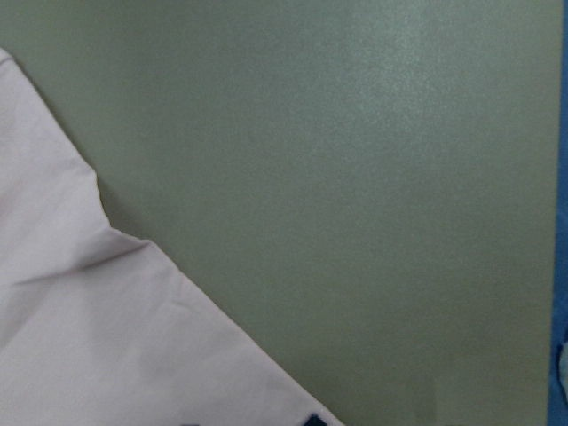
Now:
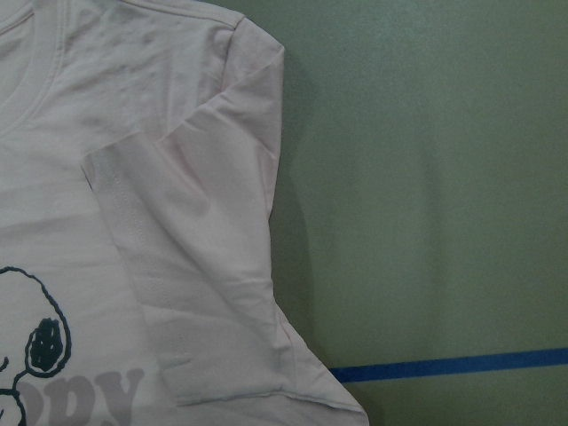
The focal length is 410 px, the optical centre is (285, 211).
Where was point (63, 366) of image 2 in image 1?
out of view
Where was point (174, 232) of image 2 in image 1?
out of view
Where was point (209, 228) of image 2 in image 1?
out of view
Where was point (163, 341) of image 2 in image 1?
out of view
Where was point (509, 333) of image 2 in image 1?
out of view
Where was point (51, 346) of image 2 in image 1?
out of view
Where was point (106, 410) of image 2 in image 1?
out of view
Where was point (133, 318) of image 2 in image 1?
out of view
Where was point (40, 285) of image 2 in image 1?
out of view
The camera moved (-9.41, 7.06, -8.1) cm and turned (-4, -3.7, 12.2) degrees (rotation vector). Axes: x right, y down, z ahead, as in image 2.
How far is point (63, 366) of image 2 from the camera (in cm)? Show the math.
In image 1: out of view, so can't triangulate
Depth ≈ 27.9 cm
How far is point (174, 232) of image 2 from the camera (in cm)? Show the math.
In image 1: out of view, so can't triangulate
Depth ≈ 26.7 cm
